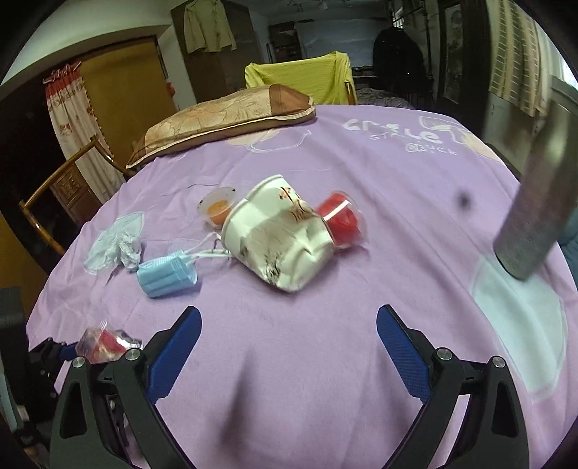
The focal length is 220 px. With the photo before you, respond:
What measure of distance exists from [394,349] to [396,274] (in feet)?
0.341

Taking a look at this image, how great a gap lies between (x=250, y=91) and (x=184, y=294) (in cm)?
58.2

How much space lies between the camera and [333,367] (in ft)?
0.455

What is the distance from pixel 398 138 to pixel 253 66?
1019 millimetres

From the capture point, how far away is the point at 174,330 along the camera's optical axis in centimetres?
8.3

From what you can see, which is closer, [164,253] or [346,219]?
[346,219]

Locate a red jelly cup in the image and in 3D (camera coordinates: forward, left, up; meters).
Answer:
(343, 220), at (0.182, -0.044, 0.022)

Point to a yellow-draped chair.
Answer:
(300, 78)

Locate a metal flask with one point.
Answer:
(538, 202)

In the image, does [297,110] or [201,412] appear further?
[297,110]

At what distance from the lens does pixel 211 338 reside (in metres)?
0.169

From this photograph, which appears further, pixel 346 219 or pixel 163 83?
pixel 163 83

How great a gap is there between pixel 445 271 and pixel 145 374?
0.708 feet

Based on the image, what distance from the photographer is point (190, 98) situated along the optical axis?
1875 mm

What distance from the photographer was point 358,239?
0.195m

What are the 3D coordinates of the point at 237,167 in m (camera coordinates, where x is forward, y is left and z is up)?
(0.377, 0.096, 0.144)

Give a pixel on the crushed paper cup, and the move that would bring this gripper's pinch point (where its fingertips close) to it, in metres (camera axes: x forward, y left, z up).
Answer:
(278, 238), offset (0.062, 0.011, 0.044)

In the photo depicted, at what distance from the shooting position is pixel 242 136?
1.686 ft

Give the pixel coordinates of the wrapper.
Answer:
[105,345]

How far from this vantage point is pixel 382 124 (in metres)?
0.435

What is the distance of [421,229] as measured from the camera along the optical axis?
8.01 inches

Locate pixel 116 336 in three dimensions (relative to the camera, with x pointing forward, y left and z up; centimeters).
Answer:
(17.2, 18.8, -9.7)
